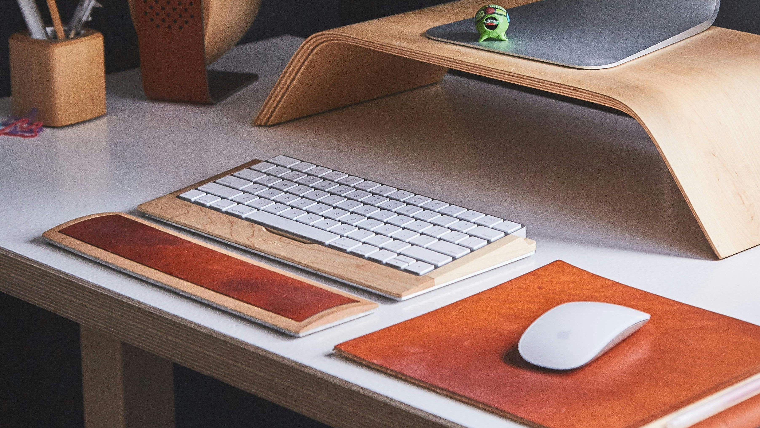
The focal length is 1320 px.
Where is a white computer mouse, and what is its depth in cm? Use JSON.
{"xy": [578, 334], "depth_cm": 91.1}
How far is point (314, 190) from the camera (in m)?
1.192
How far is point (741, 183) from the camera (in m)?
1.116
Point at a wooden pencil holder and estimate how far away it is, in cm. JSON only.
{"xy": [58, 77], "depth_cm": 139.3}
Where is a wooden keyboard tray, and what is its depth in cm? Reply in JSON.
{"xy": [323, 253], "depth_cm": 107.0}
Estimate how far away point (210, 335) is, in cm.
96.5
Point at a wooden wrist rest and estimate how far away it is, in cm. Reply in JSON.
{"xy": [209, 272], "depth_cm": 103.7}
